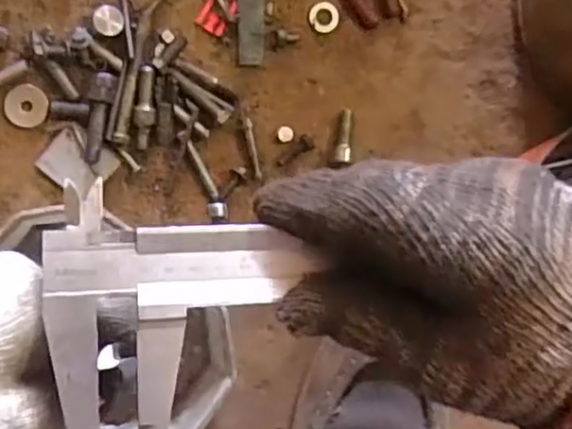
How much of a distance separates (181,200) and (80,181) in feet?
0.248

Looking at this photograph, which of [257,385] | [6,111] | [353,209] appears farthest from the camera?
[257,385]

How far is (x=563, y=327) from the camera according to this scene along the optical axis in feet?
0.784

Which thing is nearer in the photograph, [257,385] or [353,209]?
[353,209]

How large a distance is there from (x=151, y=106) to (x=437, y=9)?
239mm

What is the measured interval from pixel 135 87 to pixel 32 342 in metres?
0.264

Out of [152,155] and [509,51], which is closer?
[152,155]

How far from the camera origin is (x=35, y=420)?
0.844 feet

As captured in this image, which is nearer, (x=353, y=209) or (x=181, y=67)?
(x=353, y=209)

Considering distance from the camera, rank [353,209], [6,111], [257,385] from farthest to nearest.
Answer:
[257,385] > [6,111] > [353,209]

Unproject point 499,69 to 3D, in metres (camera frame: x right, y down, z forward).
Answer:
(0.173, -0.119, 0.558)

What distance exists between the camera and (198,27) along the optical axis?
498 mm

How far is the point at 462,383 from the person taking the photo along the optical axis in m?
0.256

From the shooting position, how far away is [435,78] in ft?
1.774

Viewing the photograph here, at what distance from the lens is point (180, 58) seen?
19.12 inches

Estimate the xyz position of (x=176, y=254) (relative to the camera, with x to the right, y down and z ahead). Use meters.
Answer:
(-0.043, 0.016, 0.266)

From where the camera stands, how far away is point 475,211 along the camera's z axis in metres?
0.238

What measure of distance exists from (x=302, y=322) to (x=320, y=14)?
12.59 inches

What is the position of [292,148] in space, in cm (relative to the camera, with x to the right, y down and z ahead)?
(0.5, -5.1, 51.7)

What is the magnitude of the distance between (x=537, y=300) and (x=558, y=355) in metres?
0.020

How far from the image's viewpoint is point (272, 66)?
1.688 feet

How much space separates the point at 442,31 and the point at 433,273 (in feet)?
1.153

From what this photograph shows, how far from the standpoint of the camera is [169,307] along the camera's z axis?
0.861 ft
